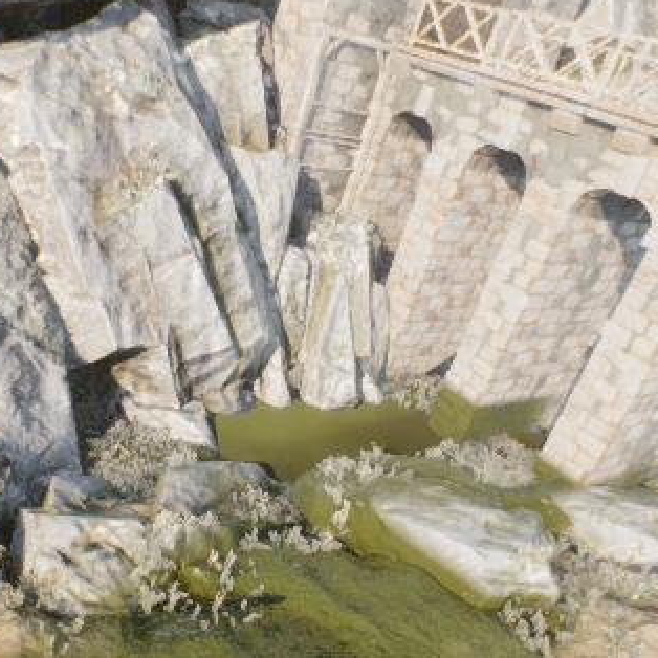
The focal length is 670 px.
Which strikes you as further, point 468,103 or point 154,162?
point 468,103

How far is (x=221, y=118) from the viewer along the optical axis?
53.1 feet

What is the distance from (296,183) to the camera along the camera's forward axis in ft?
55.8

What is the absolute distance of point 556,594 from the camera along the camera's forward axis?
10.9 meters

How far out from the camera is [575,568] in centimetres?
1213

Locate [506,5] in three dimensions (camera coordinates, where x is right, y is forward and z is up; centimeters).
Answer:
(482, 1962, 894)

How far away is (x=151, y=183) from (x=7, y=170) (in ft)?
9.06

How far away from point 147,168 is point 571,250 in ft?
30.4

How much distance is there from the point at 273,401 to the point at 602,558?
783 cm

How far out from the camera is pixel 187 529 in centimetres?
1028

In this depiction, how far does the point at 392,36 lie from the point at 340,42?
1.79 meters

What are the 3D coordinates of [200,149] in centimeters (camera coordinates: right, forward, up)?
(-278, 1423, 377)

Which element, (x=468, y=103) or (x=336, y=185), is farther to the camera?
(x=336, y=185)

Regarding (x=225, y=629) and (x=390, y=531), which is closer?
(x=225, y=629)

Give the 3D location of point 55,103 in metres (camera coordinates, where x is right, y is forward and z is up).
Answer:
(-5.29, 12.69, 4.30)

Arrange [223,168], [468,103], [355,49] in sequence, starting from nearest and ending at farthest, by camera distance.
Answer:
[223,168], [468,103], [355,49]

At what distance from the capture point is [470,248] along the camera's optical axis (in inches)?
714

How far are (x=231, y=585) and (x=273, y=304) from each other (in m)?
8.12

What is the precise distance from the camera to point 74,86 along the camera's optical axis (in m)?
13.0

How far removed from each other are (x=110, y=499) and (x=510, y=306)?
9549 mm

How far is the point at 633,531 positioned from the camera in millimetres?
12888

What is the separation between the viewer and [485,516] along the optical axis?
39.6ft

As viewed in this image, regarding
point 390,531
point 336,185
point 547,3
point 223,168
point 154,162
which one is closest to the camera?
point 390,531
